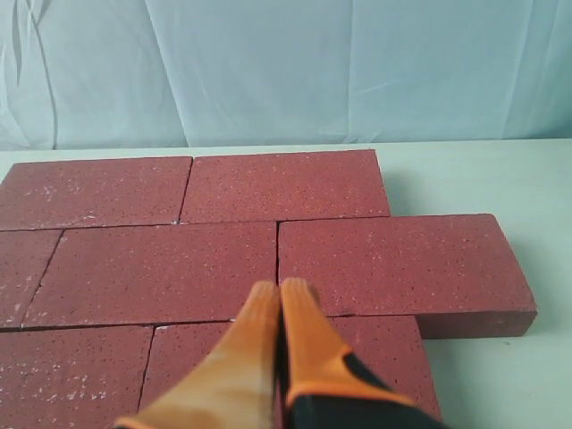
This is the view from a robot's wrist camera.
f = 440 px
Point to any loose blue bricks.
Not in frame.
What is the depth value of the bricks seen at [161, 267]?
45.3 cm.
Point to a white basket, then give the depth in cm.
No white basket visible.
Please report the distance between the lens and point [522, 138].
64.5 cm.
